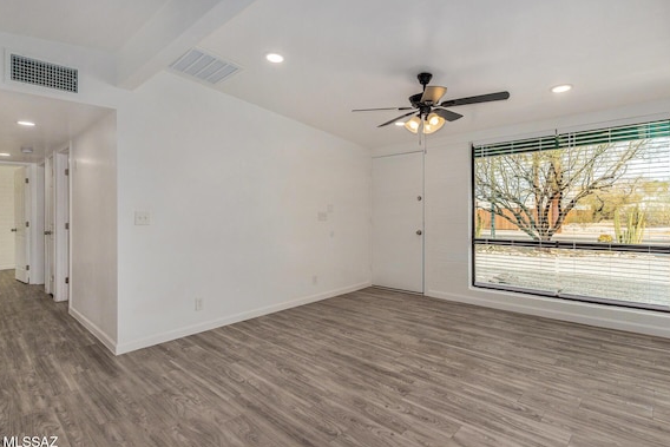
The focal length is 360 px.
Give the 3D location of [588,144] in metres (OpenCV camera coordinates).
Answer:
(2.99, -0.94, 4.26)

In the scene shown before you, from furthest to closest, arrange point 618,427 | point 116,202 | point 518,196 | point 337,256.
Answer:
point 337,256, point 518,196, point 116,202, point 618,427

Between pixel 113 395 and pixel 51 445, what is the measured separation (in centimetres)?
52

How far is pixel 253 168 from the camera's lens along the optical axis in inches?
174

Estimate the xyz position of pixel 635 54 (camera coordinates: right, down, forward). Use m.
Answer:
(2.35, -1.32, 2.80)

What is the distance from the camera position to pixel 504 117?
14.5ft

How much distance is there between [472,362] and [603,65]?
2.74 meters

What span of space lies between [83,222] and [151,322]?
5.29 feet

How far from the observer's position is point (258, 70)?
3.39 metres

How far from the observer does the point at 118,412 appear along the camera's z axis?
2454 millimetres

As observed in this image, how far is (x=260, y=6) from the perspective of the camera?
94.3 inches

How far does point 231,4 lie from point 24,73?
2.00m

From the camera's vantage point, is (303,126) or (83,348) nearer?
(83,348)

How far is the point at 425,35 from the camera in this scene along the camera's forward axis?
103 inches

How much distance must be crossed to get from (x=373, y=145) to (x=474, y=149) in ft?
5.43

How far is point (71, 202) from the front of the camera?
4.60 metres

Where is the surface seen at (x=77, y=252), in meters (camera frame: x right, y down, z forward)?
(-3.14, 0.36, 4.41)

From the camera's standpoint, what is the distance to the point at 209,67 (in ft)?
11.0

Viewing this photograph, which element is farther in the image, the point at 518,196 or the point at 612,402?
the point at 518,196

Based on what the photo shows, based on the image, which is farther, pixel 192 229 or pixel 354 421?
pixel 192 229

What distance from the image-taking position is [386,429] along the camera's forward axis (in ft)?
7.44

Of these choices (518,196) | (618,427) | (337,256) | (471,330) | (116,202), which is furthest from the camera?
(337,256)

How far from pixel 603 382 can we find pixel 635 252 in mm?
1945
